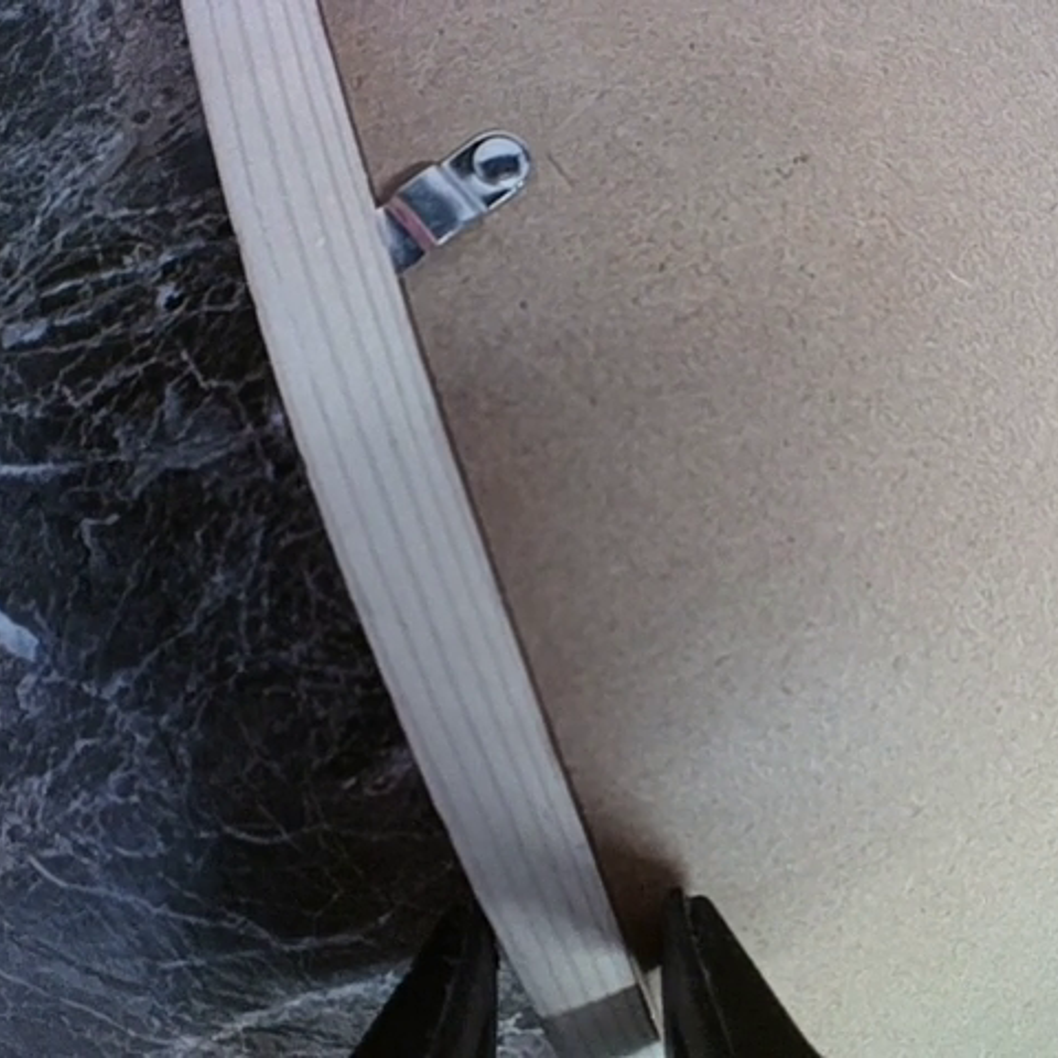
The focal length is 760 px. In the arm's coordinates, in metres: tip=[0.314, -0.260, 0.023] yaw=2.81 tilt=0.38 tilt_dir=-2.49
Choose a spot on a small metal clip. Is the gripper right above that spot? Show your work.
Small metal clip: at (455, 192)
Going straight down, the gripper lands at: (578, 932)
Gap right in the picture ~ -0.013 m
Gap up in the picture ~ 0.095 m
Picture right, in the arm's axes = (cos(yaw), sin(yaw)) = (cos(2.81), sin(2.81)) = (-0.946, 0.326)
Picture up, in the arm's axes = (-sin(yaw), cos(yaw)) = (-0.326, -0.946)
Move = gap right * picture right + gap up * picture up = -0.013 * (-0.946, 0.326) + 0.095 * (-0.326, -0.946) = (-0.019, -0.094) m
Goal = tip + move = (0.314, -0.260) + (-0.019, -0.094) = (0.295, -0.354) m
Length of the move = sqrt((-0.019)**2 + (-0.094)**2) = 0.096 m
Lined up (within 0.02 m)? 0.096 >= 0.02, so no
